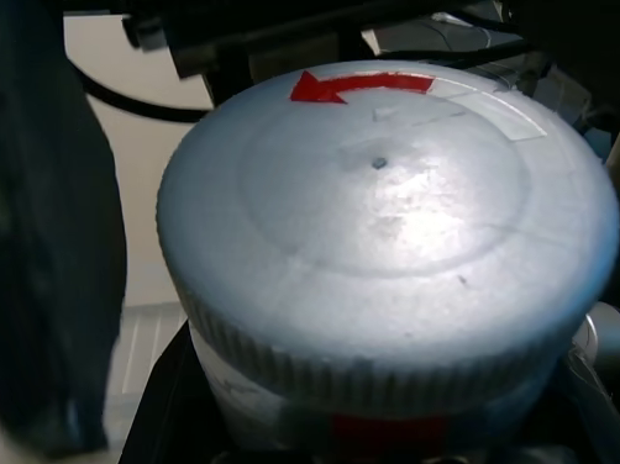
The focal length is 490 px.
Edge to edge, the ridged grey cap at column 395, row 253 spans 58 millimetres.
